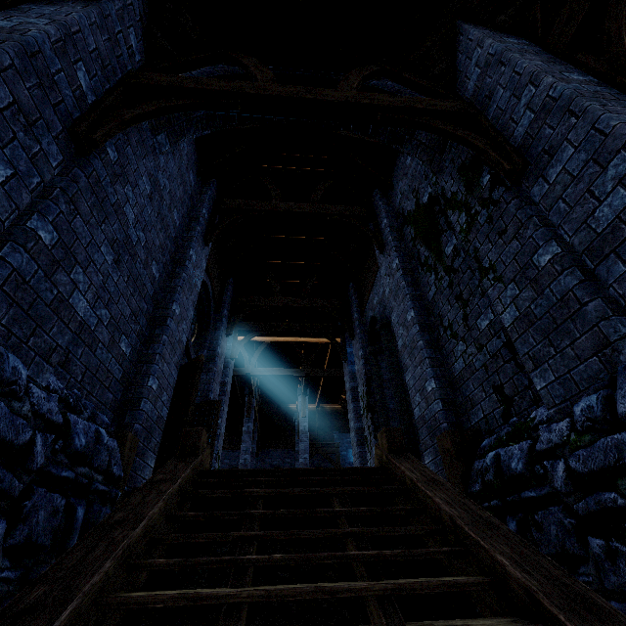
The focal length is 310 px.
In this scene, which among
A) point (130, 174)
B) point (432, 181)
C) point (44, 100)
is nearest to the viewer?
point (44, 100)

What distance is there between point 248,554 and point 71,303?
2.72 meters

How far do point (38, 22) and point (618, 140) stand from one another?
4.76 meters

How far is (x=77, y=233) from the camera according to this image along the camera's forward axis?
117 inches

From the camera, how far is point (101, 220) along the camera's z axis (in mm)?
3350

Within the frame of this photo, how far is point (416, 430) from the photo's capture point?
6.38 metres

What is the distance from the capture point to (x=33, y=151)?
2.44 meters

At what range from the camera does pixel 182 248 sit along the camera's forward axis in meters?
6.62

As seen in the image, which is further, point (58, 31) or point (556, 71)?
point (556, 71)

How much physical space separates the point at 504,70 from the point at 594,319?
306 centimetres

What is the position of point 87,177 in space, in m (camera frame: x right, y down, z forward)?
(-2.24, -1.34, 3.10)

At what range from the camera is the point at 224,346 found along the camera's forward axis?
10.4 m

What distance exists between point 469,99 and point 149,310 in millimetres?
5770

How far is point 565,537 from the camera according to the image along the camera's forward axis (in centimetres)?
235

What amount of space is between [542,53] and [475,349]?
3686mm

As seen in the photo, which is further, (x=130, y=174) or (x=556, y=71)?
(x=130, y=174)

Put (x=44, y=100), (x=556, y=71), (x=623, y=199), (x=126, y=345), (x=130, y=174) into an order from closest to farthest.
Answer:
1. (x=623, y=199)
2. (x=44, y=100)
3. (x=556, y=71)
4. (x=130, y=174)
5. (x=126, y=345)

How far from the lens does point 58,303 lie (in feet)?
9.02

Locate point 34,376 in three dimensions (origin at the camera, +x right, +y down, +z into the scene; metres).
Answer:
(-2.23, 0.51, 2.51)

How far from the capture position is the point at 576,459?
2309mm

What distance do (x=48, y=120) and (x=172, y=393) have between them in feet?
14.3

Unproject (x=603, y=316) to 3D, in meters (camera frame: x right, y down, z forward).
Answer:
(2.25, 0.03, 2.42)
